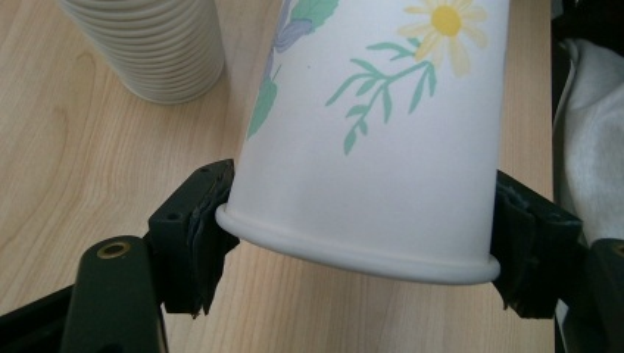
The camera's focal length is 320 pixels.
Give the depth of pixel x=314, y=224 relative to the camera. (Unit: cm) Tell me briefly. The distance between the lens and pixel x=314, y=224 is 6 cm.
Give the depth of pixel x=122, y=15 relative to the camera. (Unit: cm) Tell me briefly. The distance between the lens and pixel x=122, y=15 is 14 cm.
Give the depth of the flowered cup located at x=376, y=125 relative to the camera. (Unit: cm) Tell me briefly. The distance between the lens and the flowered cup located at x=376, y=125 is 6 cm.
